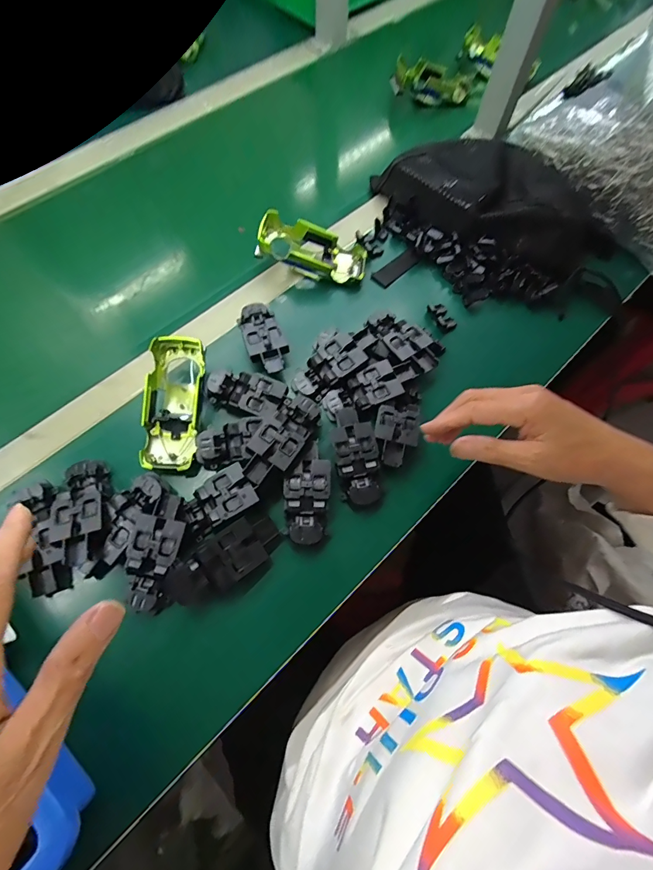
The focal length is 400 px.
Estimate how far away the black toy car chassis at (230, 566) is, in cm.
35.3
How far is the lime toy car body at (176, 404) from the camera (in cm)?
41.0
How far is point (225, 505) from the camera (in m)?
0.36
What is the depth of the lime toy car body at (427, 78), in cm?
66.7
